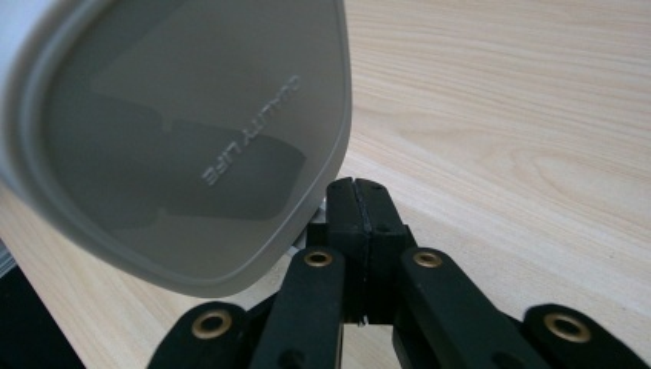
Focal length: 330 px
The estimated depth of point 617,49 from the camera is 25.1 cm.
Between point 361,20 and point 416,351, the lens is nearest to point 416,351.
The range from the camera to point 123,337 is 20.3 cm.
